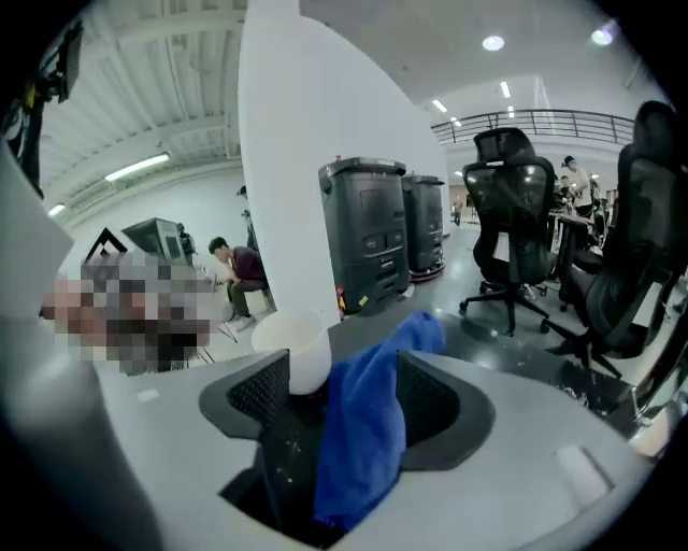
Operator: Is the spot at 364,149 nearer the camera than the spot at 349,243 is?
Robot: no
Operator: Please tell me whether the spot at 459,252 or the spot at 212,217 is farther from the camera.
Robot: the spot at 212,217
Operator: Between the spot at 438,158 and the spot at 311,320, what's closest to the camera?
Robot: the spot at 311,320
